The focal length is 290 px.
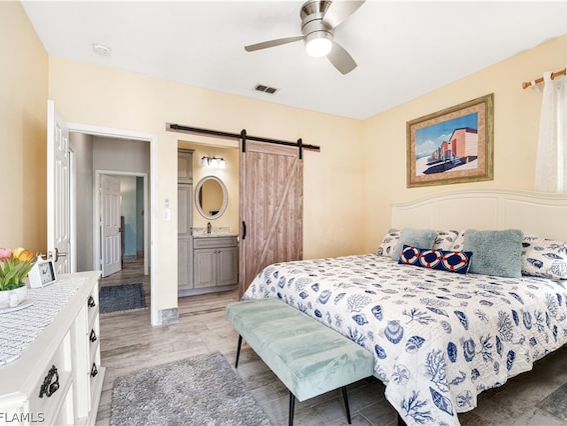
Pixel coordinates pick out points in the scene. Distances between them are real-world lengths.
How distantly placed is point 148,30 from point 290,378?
2.88 meters

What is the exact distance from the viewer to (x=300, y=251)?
4.30 metres

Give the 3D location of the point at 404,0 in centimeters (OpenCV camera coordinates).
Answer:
(89, -155, 207)

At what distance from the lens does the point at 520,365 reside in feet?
5.63

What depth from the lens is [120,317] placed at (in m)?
3.51

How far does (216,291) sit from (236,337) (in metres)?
1.83

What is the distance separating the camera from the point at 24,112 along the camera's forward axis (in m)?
2.27

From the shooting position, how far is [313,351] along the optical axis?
163 cm

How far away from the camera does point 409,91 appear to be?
12.0 feet

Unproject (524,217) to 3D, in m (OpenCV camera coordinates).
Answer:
(2.31, 0.04, 2.67)

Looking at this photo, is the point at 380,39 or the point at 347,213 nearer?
the point at 380,39

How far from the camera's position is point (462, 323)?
1.53 m

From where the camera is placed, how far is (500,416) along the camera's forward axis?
172 cm

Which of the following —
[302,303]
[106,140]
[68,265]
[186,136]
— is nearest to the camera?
[302,303]

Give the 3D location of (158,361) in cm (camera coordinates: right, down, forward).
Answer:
(-105, 125, 247)

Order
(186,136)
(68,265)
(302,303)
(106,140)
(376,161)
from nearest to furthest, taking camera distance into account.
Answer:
(302,303), (68,265), (186,136), (376,161), (106,140)

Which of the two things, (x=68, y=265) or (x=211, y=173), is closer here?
(x=68, y=265)

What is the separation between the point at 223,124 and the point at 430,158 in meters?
2.71

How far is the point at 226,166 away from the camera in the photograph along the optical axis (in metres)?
5.15

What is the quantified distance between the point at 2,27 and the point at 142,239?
709cm

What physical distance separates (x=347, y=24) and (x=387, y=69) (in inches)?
38.5

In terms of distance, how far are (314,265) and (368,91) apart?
236 cm
